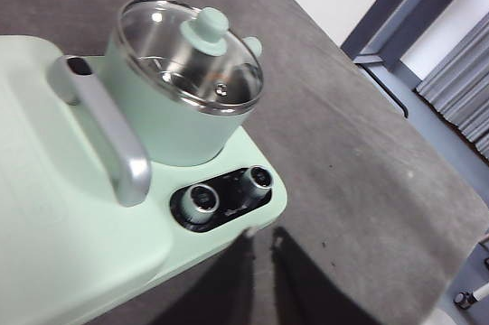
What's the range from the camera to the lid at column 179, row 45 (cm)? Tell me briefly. The lid at column 179, row 45 sits 42 cm from the camera.
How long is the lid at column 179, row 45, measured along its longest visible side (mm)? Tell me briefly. The real-world length of the lid at column 179, row 45 comes to approximately 154 mm.
